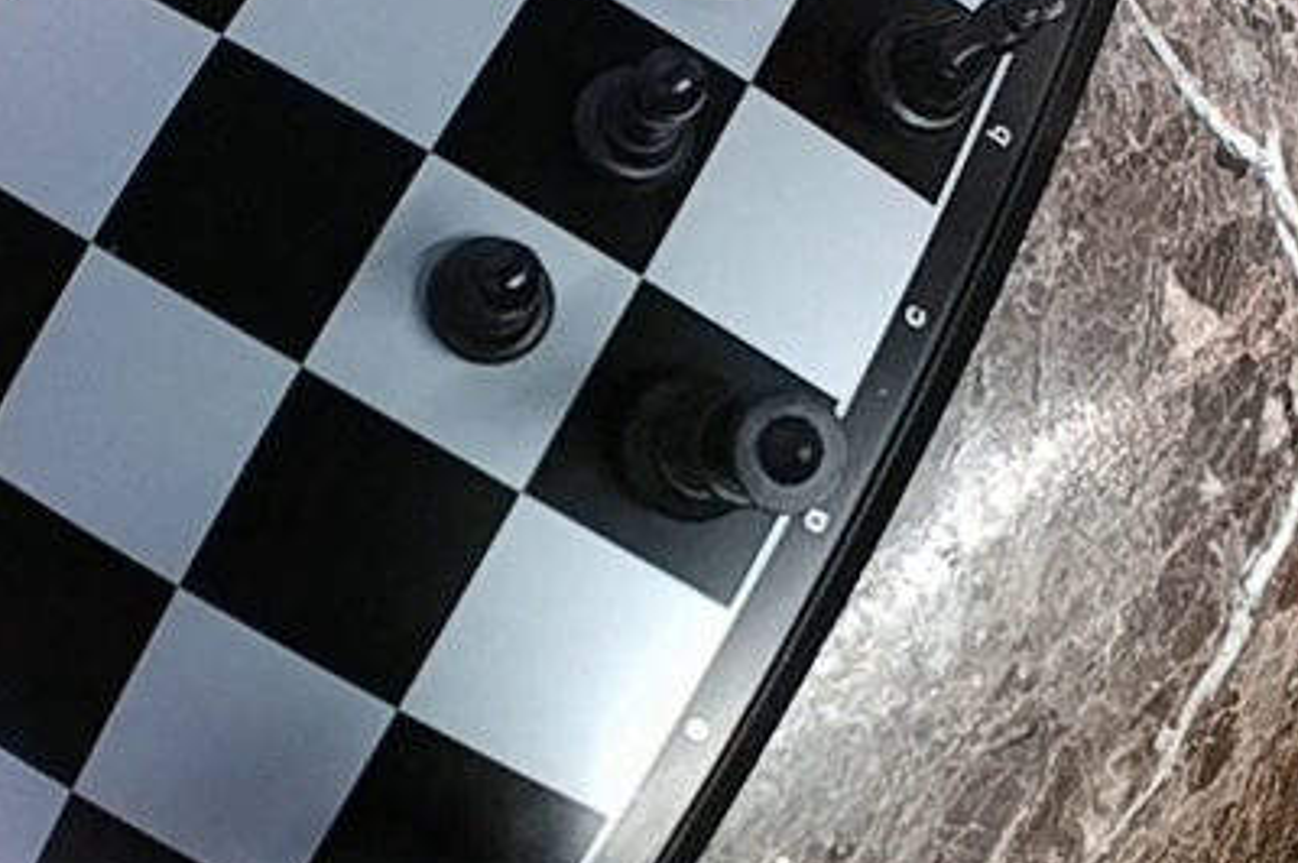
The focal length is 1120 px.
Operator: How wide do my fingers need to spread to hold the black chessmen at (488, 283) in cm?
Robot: 1.6 cm
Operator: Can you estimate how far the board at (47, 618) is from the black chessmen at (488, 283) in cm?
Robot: 7.0 cm
